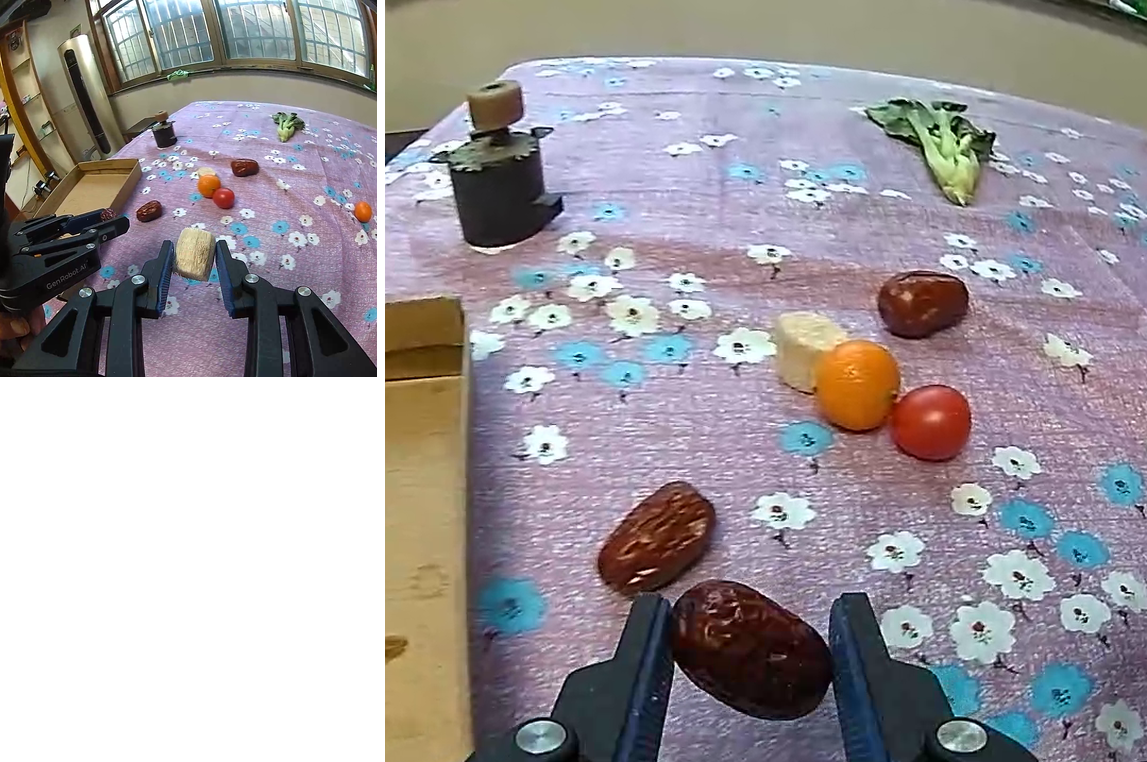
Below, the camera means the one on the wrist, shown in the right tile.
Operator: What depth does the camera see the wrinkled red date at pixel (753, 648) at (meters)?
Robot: The camera is 0.109 meters from the wrinkled red date at pixel (753, 648).
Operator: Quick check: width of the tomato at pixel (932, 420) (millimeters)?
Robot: Best guess: 33 millimeters.
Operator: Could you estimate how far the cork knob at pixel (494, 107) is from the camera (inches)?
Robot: About 12.5 inches from the camera.
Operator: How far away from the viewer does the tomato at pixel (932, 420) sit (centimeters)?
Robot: 24.7 centimeters, roughly.
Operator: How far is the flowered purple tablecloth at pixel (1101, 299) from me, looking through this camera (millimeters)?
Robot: Looks like 348 millimeters.
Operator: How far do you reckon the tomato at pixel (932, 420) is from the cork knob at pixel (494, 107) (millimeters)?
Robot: Close to 291 millimeters.
